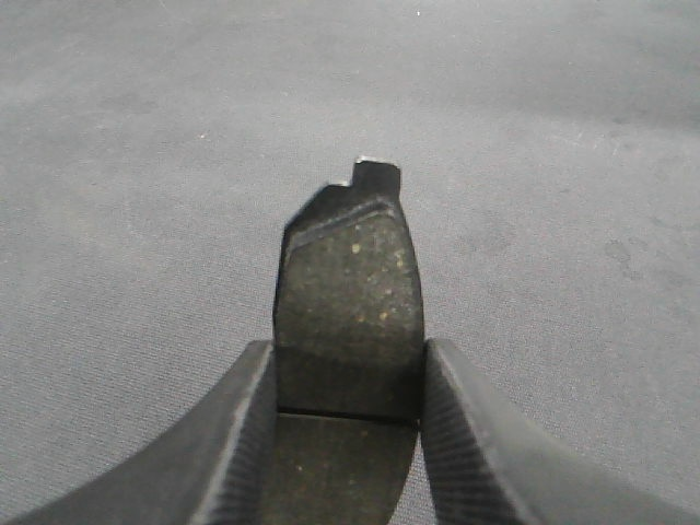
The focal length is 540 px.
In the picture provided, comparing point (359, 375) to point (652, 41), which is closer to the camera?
point (359, 375)

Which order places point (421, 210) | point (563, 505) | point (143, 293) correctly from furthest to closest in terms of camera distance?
point (421, 210), point (143, 293), point (563, 505)

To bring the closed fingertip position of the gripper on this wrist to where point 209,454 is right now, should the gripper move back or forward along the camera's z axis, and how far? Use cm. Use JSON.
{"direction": "back", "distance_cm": 4.5}

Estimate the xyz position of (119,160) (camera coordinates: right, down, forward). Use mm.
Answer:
(-233, -88, 554)

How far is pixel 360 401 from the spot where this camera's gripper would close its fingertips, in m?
0.005

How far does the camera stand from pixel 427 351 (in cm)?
11.2

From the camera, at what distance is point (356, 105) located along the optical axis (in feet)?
2.059

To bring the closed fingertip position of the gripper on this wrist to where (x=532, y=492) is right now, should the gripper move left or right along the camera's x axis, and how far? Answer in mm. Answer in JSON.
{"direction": "right", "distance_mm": 22}

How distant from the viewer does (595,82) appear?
2.161 ft

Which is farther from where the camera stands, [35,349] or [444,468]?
[35,349]

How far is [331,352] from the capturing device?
4.69 inches

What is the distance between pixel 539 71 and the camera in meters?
0.682

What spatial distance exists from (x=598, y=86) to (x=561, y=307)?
1.205 ft

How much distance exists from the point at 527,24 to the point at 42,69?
2.181 feet

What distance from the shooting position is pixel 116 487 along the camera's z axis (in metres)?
0.067

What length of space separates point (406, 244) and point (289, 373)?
38 mm

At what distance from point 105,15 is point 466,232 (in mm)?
695

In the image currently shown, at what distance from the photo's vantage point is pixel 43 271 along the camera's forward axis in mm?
441

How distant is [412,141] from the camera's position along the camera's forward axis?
1.874 ft

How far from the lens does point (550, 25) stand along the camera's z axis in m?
0.782

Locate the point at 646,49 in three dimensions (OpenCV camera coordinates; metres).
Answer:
(0.391, -0.260, 0.721)

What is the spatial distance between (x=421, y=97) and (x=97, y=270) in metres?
0.399

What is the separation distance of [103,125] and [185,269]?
26.5 centimetres

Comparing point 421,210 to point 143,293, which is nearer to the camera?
point 143,293

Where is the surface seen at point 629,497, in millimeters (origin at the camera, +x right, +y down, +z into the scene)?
(33, 30, 65)

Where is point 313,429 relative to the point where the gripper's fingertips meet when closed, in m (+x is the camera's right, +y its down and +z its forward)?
(-0.008, 0.011, 0.002)

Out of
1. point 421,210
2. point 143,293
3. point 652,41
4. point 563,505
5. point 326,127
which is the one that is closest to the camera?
point 563,505
